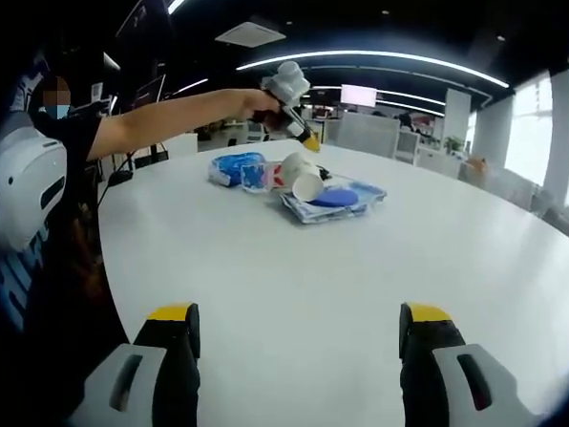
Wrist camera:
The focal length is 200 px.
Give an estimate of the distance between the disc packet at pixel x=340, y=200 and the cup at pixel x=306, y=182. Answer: 2.7in
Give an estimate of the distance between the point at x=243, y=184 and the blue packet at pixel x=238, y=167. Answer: 2.2in
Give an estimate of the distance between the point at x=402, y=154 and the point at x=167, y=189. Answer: 102.4in
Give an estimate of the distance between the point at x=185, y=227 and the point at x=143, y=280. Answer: 4.7in
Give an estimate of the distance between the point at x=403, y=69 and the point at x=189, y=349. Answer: 222.2in
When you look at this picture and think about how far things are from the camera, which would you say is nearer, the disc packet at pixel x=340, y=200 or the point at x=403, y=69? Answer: the disc packet at pixel x=340, y=200
